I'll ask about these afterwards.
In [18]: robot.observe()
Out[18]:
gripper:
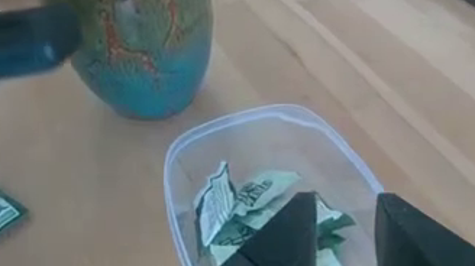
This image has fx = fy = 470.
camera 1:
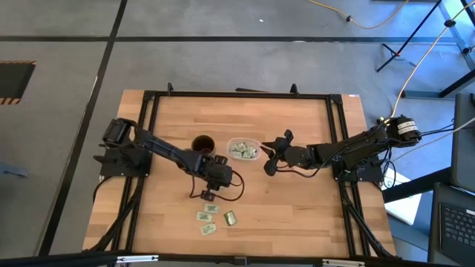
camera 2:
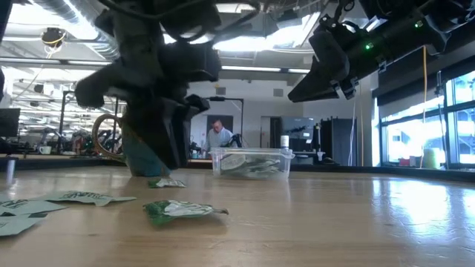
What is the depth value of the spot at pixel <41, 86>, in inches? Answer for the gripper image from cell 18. approx. 14.9 in
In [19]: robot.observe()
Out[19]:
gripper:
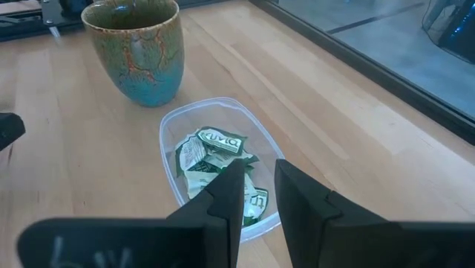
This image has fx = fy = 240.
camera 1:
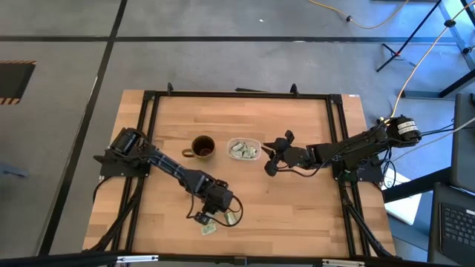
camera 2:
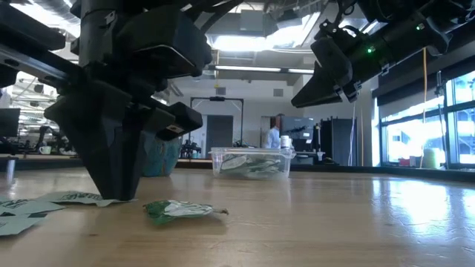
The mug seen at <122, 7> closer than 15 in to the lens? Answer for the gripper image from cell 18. yep
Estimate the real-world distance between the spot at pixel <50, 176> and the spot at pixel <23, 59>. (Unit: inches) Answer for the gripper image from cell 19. approx. 10.5 in
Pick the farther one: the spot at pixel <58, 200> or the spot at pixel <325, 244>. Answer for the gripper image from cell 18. the spot at pixel <58, 200>
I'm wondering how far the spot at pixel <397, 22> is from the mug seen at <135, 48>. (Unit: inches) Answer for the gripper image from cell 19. approx. 129.0 in
